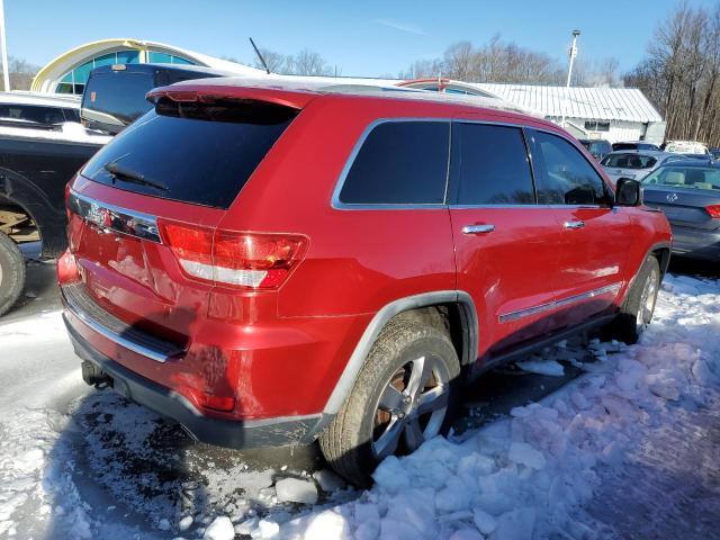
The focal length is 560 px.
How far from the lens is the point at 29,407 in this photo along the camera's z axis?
319 centimetres

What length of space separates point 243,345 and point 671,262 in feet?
27.2

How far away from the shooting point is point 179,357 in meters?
2.16

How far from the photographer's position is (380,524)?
2.35 metres

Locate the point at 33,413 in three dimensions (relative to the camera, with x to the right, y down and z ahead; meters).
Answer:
(-1.83, 0.80, 3.13)

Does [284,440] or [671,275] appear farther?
[671,275]

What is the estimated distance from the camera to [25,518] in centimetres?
233

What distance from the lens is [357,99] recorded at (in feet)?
8.20

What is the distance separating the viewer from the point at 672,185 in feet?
28.7

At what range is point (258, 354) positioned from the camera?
2.05 metres

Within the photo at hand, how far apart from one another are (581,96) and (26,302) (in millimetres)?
53188

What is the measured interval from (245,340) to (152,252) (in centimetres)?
55

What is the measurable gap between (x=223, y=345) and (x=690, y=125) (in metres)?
69.5

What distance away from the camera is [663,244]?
4.89 m

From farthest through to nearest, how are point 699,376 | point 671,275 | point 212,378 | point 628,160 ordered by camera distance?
point 628,160 > point 671,275 > point 699,376 > point 212,378

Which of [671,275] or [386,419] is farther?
[671,275]

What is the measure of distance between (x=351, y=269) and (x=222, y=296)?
516 mm

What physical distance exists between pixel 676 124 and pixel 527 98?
24413 millimetres

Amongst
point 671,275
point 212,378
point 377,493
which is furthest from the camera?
point 671,275

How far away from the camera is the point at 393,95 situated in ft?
9.00

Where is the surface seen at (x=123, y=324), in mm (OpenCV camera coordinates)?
(-1036, 239, 2449)

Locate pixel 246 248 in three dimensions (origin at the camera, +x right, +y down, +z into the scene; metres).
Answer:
(-0.41, -0.08, 2.02)

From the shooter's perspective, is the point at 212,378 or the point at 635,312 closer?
the point at 212,378
